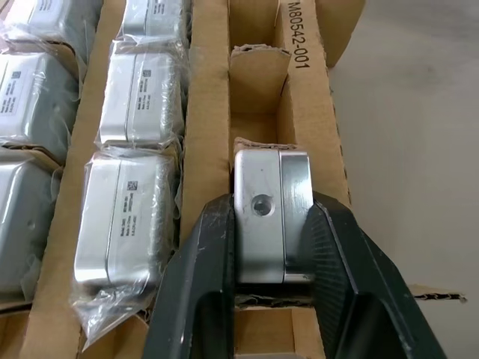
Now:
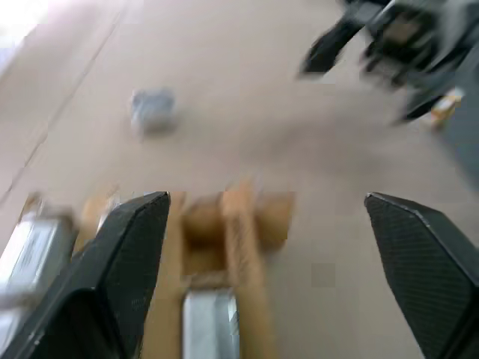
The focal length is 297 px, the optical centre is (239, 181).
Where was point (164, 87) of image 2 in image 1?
out of view
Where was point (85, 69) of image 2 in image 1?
out of view
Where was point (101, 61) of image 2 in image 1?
out of view
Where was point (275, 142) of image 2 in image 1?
out of view
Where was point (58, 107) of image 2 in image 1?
out of view
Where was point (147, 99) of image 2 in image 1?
out of view
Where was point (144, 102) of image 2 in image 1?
out of view
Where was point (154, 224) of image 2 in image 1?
on the gripper
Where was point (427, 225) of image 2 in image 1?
on the gripper
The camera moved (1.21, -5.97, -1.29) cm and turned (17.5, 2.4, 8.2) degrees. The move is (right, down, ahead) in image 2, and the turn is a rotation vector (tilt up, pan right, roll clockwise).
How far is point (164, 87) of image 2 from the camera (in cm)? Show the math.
Same point in image 1: out of view, so can't triangulate
Estimated depth ~ 32.1 cm
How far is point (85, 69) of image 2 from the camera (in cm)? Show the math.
Same point in image 1: out of view, so can't triangulate
Estimated depth ~ 34.5 cm
